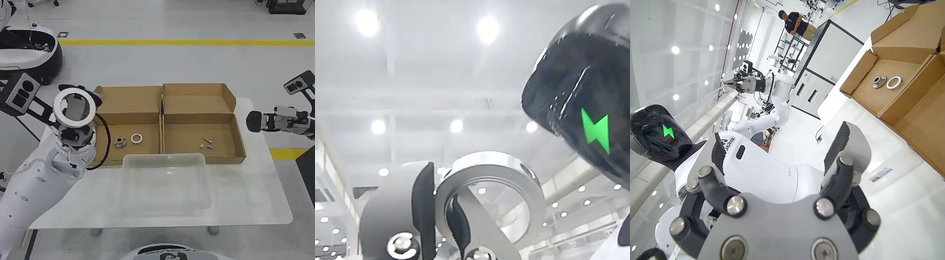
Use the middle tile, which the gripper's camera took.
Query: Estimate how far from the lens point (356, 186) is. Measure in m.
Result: around 7.365 m
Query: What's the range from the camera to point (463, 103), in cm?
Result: around 583.4 cm
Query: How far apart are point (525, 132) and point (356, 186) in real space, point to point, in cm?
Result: around 487.3 cm
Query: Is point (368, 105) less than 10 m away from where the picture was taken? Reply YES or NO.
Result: YES
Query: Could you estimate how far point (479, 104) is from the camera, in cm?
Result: around 593.8 cm
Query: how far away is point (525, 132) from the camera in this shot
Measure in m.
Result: around 6.821 m
